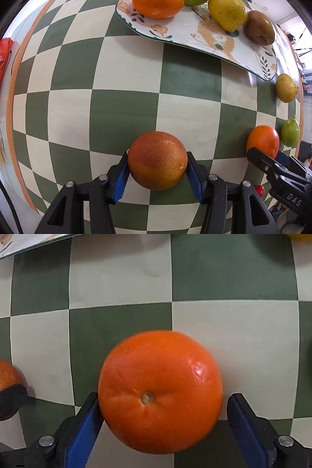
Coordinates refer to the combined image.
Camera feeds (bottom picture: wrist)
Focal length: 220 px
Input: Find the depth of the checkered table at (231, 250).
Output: around 12.4 cm
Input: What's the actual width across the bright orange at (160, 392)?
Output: around 5.8 cm
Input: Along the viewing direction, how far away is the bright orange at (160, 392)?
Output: around 8.8 cm
